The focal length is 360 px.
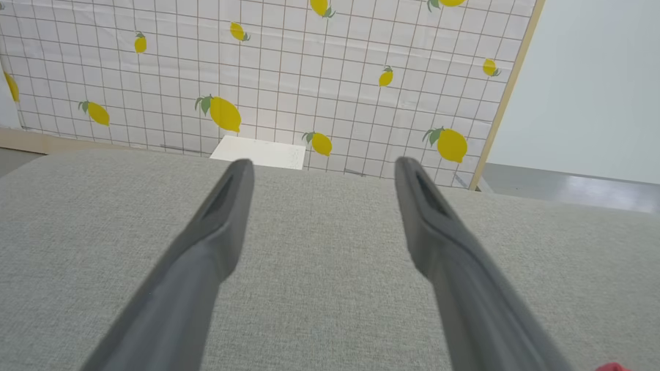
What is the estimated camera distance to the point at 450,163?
3.200 ft

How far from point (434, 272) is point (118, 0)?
95.2 centimetres

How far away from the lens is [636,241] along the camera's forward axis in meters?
0.399

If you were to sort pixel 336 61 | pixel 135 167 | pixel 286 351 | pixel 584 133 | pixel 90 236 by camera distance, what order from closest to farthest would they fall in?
pixel 286 351 → pixel 90 236 → pixel 135 167 → pixel 336 61 → pixel 584 133

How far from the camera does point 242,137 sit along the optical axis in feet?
3.085

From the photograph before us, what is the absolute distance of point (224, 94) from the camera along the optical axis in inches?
34.36

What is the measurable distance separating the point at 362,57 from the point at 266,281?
2.219 ft

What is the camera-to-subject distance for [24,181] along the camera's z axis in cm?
34.7

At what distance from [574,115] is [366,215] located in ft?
3.284

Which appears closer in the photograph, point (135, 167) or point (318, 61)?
point (135, 167)

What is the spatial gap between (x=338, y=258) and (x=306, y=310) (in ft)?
0.190

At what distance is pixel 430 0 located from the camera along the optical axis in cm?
75.2

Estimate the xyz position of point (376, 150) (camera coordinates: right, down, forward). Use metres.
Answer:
(0.124, -0.097, 0.956)

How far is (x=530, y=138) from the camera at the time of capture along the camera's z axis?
1.099 m

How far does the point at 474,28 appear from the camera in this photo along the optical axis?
783 millimetres

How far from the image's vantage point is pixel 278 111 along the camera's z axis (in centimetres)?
89.7

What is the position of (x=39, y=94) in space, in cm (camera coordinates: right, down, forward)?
(-78.7, -24.3, 88.1)

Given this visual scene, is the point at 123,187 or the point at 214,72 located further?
the point at 214,72

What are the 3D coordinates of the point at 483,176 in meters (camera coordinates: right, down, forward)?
(0.504, -0.032, 1.199)

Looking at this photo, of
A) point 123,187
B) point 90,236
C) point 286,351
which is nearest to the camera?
point 286,351

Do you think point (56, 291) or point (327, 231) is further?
point (327, 231)

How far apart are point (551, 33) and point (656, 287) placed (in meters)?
0.830

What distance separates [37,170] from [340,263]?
350 mm
